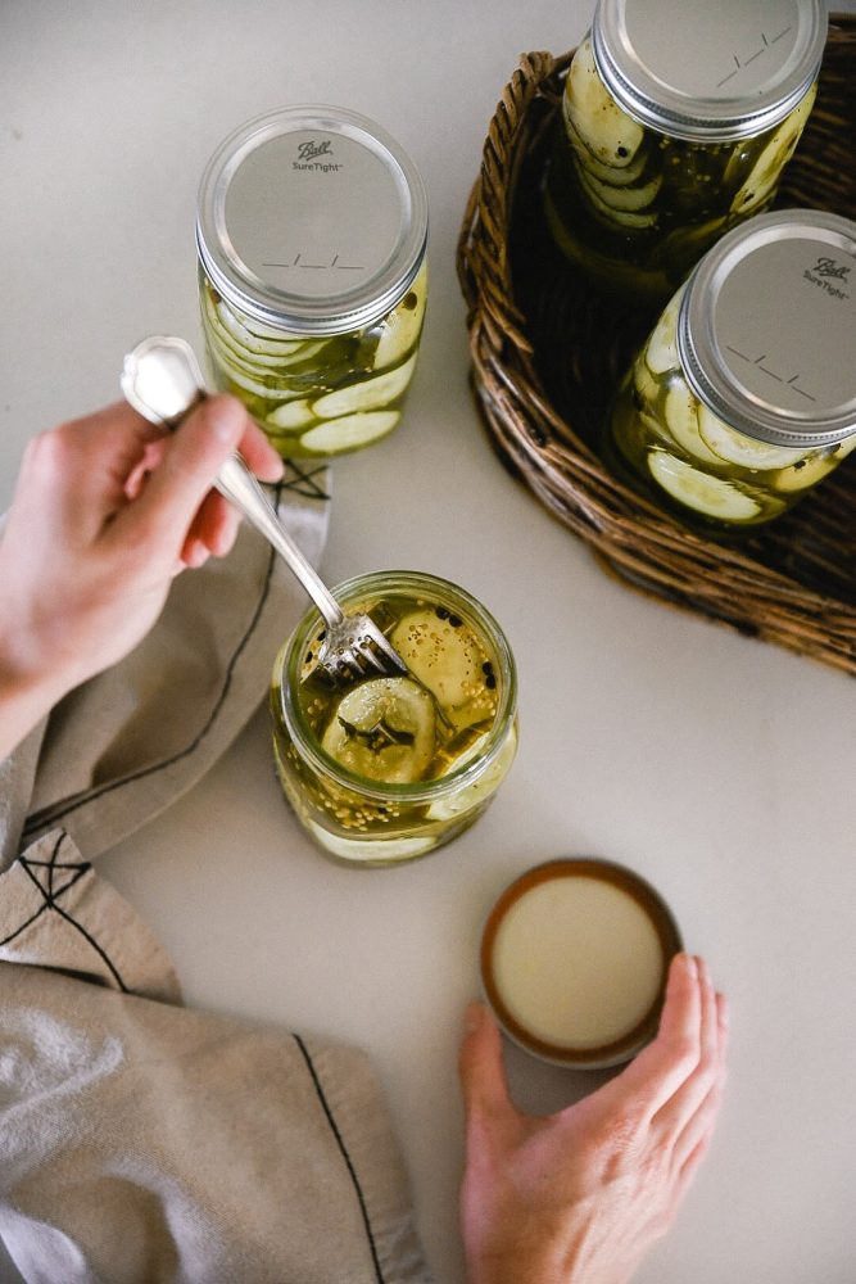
1. From this vantage point, how far off is the silver fork?
roughly 0.624 meters
2. what is distance of the glass mason jar near (312, 276) to the camera
roughly 0.711 meters
3. What is the direct line distance between the spot at pixel (733, 851) and the silver fork near (177, 394)?
roughly 0.357 meters
4. How much distance separates the camera from the spot at pixel (417, 542)?
roughly 0.843 meters
5. Estimate depth: the spot at pixel (487, 1088).
roughly 0.770 meters
6. Camera distance of the spot at pixel (426, 593)?
roughly 0.738 meters
